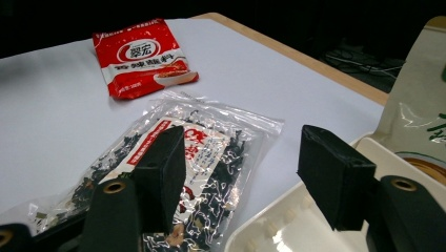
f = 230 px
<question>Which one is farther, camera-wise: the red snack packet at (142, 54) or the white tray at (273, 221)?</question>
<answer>The red snack packet</answer>
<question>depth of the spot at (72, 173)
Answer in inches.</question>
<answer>About 11 inches</answer>
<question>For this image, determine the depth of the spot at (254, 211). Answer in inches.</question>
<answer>About 9 inches</answer>
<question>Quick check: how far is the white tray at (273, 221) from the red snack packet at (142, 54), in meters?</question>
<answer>About 0.40 meters</answer>
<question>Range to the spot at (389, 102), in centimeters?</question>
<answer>About 23 centimeters</answer>
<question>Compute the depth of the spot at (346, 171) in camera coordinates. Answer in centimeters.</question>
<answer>About 7 centimeters</answer>
